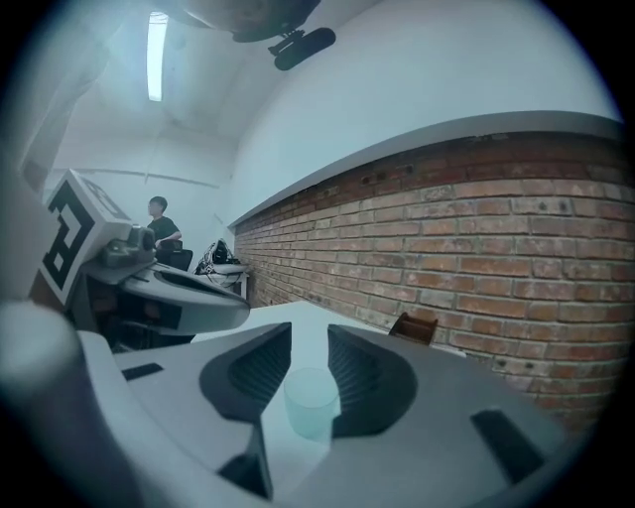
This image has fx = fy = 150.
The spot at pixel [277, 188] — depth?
Looks like 933 mm.
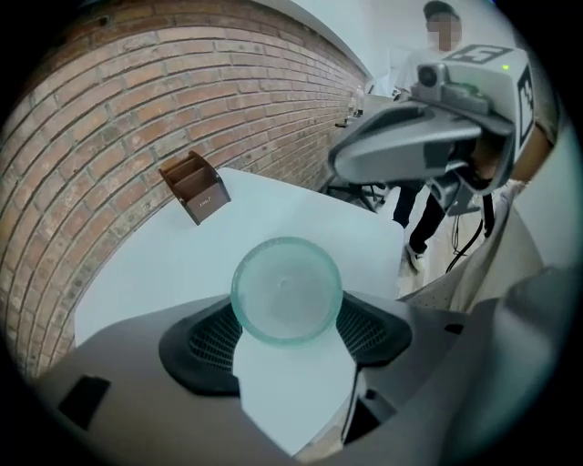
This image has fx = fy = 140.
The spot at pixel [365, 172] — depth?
Looks like 81 mm.
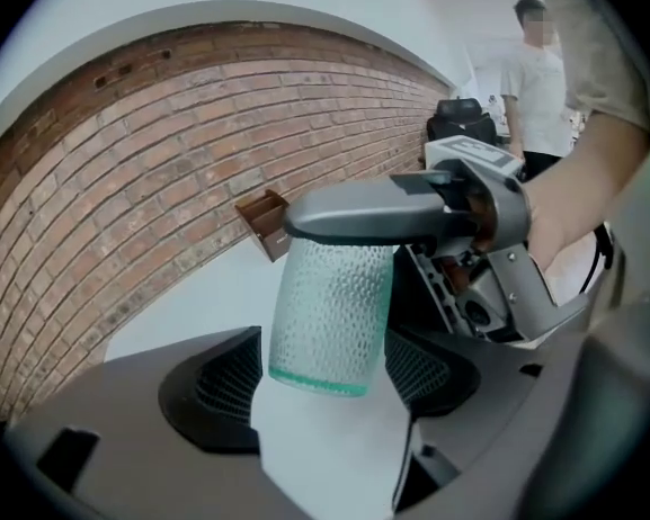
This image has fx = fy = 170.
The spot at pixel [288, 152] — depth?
Looks like 507 mm.
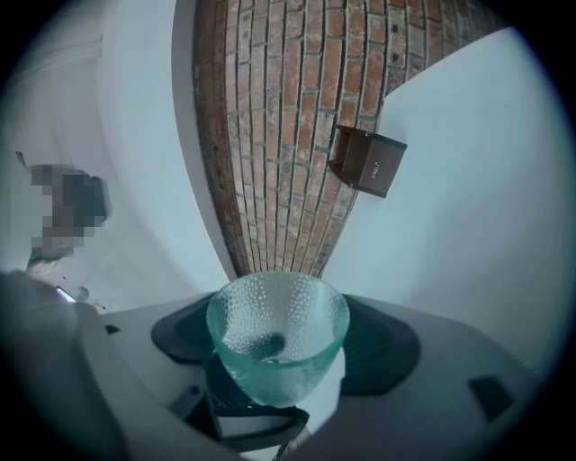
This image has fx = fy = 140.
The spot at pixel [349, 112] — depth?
Looks like 298 mm.
